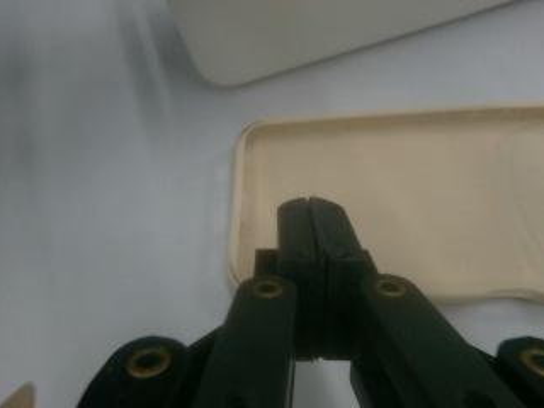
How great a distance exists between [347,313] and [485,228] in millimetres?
94

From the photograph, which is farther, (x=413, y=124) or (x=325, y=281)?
(x=413, y=124)

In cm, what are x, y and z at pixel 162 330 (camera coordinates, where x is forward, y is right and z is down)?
(14.1, -4.2, 4.8)

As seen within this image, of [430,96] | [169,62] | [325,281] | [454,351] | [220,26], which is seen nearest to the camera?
[454,351]

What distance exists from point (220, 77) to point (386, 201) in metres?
0.10

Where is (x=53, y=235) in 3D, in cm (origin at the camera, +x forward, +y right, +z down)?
(16.5, -9.7, 1.4)

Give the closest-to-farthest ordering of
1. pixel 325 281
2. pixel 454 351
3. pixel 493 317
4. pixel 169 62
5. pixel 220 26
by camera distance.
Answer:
pixel 454 351 → pixel 325 281 → pixel 493 317 → pixel 220 26 → pixel 169 62

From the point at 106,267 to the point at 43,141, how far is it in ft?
0.28

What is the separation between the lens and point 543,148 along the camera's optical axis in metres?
0.15

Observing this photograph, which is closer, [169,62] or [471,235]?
[471,235]

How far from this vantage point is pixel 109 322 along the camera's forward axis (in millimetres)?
145

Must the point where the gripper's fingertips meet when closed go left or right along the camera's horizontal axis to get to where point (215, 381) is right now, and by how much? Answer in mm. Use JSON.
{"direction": "left", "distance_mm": 17}

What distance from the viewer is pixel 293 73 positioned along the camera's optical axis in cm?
18.8

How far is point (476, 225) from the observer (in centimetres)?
14.2

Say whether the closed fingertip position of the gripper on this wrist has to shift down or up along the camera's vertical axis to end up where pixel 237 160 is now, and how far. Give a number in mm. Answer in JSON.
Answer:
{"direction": "up", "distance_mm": 26}

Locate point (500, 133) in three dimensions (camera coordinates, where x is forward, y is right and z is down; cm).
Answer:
(15.9, 9.9, -3.1)

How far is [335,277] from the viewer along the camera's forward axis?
0.253 ft

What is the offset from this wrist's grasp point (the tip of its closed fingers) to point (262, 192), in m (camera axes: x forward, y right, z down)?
(0.048, -0.014, -0.011)

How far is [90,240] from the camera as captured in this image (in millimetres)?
161

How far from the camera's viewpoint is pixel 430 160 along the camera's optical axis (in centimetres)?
15.7

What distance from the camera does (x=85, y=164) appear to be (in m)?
0.18

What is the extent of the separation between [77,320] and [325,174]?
0.12 m

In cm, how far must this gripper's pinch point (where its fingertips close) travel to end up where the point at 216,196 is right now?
6.2

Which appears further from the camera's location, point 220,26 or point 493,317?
point 220,26

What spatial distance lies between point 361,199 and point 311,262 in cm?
8.3

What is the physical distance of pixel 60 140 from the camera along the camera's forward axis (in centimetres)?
18.9

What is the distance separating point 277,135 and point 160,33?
10.6cm
